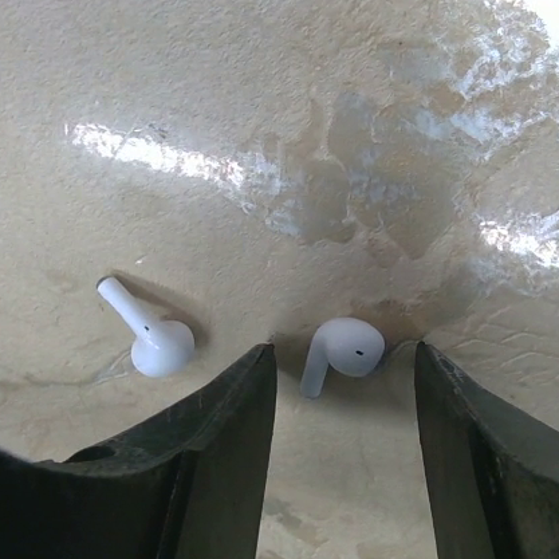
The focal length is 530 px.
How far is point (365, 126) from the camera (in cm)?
12.4
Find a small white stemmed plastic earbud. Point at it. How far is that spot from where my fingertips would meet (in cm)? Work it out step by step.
Where the fingertips would meet: at (344, 357), depth: about 14.9 cm
Small white stemmed plastic earbud: at (349, 345), depth: about 14.8 cm
Forward = object depth - fingertip depth = 14.8 - 14.9 = -0.1 cm
Right of the fingertips: about 0.1 cm
Down from the fingertips: about -0.3 cm
Distance = sqrt(forward^2 + right^2 + down^2) = sqrt((-0.1)^2 + 0.1^2 + (-0.3)^2) = 0.3 cm
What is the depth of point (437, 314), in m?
0.145
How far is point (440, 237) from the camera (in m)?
0.135
